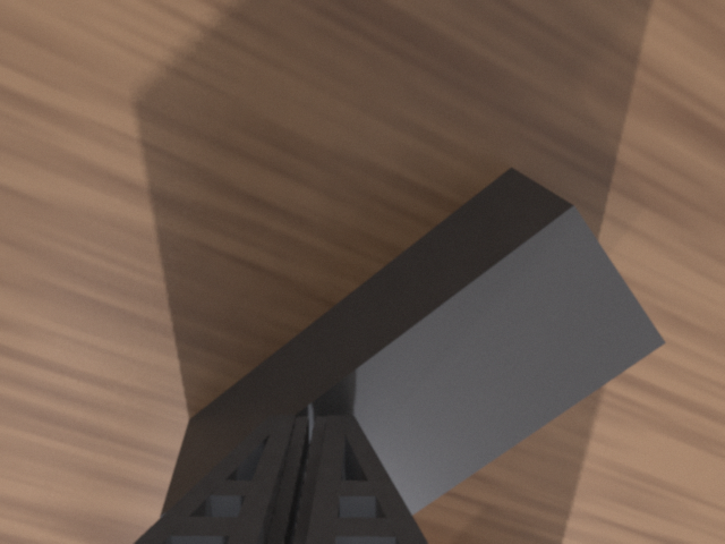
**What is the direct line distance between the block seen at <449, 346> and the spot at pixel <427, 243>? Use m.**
0.028

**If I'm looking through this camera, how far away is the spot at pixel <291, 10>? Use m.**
0.107

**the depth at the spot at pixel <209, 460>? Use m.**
0.114

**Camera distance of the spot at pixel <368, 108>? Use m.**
0.115

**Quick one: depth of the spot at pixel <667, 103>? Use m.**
0.121

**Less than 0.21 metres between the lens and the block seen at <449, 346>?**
Yes

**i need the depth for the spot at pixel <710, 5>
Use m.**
0.114

